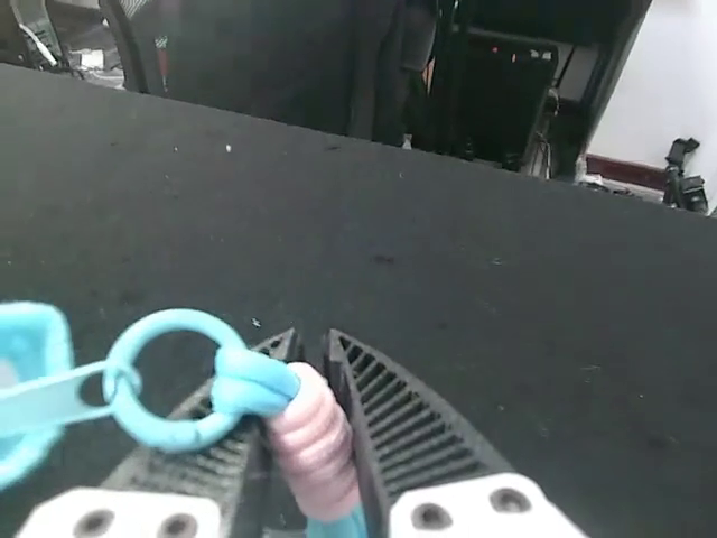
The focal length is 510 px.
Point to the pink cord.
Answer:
(314, 432)

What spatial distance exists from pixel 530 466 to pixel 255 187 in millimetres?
247

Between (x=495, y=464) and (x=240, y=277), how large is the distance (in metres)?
0.23

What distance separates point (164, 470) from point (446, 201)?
0.29m

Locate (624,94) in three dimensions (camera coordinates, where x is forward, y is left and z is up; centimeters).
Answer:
(134.6, -71.8, 44.5)

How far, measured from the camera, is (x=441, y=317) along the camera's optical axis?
0.28 meters

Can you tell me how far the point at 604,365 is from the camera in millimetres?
263

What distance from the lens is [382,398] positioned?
0.11 m

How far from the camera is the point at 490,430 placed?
238 millimetres

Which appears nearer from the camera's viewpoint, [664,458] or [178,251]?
[664,458]

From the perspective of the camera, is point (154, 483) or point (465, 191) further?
point (465, 191)

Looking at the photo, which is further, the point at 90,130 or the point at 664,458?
the point at 90,130

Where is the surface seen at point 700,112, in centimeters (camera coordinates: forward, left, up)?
(126.0, -86.4, 37.4)

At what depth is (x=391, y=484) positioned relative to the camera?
0.09m

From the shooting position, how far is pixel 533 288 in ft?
0.98

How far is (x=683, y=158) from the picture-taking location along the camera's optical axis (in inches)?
52.10

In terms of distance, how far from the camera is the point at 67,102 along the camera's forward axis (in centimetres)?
44.3

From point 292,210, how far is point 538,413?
0.644ft
